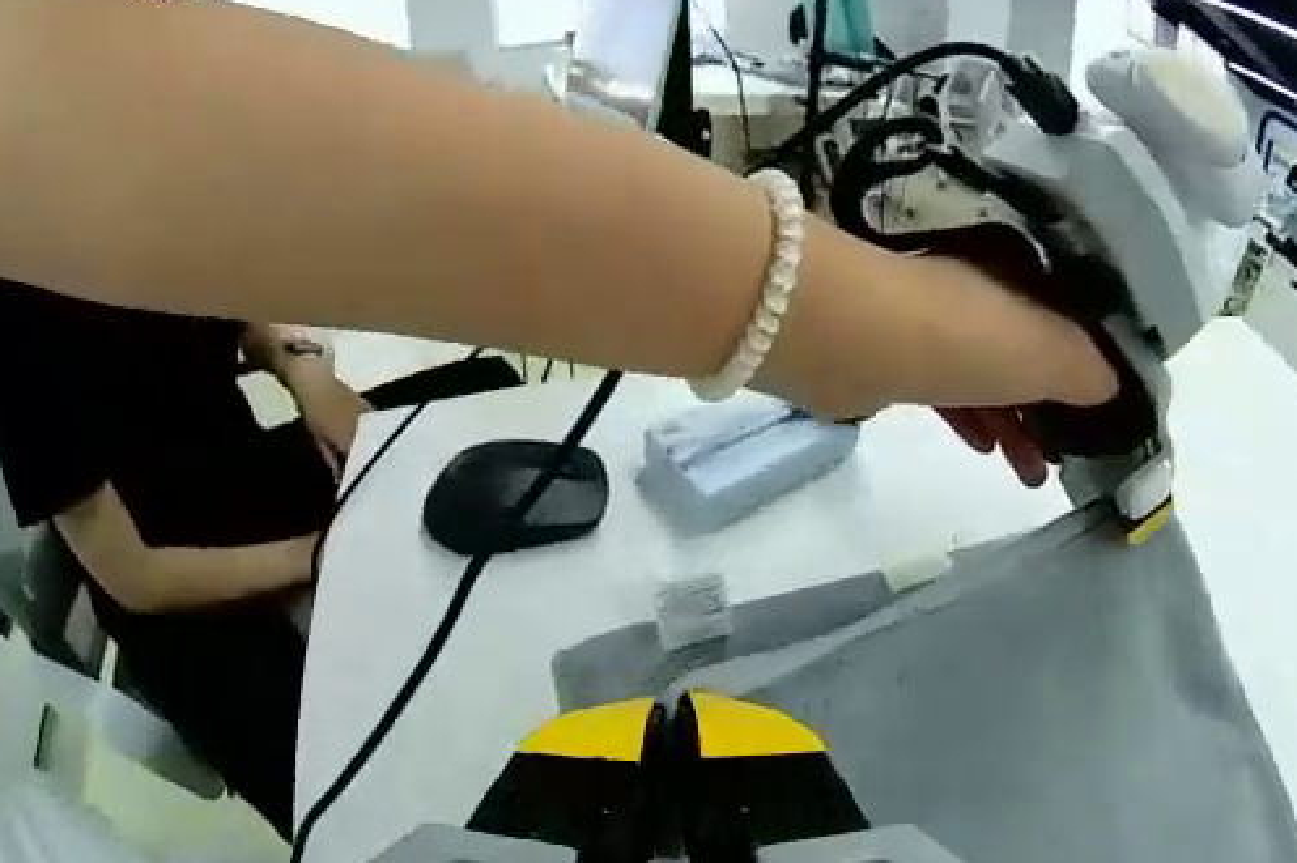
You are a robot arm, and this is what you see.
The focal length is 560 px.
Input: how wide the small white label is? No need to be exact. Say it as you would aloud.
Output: Three centimetres.
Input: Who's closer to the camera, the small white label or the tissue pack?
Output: The small white label.
